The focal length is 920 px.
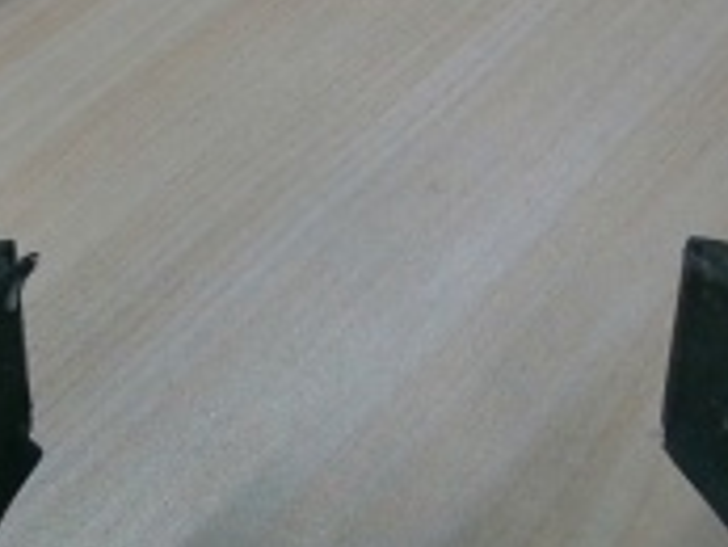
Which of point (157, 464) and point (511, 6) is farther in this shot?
point (511, 6)

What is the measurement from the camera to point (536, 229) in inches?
6.06

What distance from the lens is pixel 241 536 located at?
0.129 metres

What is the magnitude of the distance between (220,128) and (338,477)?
0.228 ft

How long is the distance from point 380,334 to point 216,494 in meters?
0.035

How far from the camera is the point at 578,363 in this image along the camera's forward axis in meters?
0.142

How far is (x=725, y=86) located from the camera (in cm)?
16.8

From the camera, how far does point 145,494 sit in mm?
133

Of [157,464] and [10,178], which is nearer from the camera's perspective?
[157,464]

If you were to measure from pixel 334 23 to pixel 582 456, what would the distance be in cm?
9.5

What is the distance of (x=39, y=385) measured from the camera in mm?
142

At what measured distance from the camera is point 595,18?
0.178m

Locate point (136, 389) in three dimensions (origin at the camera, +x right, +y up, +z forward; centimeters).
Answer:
(-3.6, -1.8, 14.1)

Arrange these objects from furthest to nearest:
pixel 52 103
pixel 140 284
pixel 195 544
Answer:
pixel 52 103
pixel 140 284
pixel 195 544

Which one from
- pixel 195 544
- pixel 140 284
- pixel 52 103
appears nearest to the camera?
pixel 195 544

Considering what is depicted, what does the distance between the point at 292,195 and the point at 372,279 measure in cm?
2.2

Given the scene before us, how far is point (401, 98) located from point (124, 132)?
0.052 m

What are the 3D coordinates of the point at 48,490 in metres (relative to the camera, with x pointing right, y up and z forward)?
(-0.047, -0.032, 0.133)

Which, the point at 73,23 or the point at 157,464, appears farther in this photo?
the point at 73,23

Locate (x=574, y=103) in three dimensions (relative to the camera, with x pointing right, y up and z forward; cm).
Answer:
(3.8, 3.1, 16.8)

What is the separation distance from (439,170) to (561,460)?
0.054 metres

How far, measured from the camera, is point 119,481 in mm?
134

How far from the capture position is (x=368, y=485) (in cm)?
13.3
